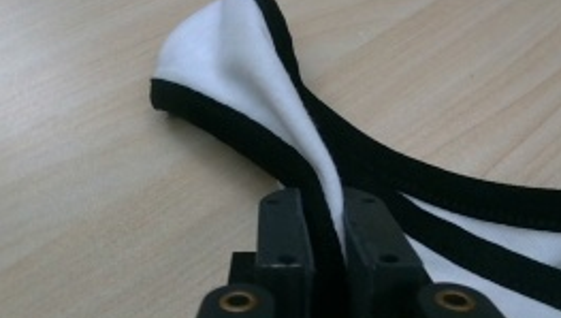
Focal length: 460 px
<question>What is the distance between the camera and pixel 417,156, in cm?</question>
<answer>12.4 centimeters</answer>
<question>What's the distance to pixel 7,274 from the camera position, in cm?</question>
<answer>11.4 centimeters</answer>
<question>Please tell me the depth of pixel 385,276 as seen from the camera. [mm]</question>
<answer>73 millimeters</answer>
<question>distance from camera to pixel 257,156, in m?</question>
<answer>0.113 meters</answer>
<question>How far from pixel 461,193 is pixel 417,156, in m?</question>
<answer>0.022 meters</answer>
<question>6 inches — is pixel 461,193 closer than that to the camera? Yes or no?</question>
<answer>Yes</answer>
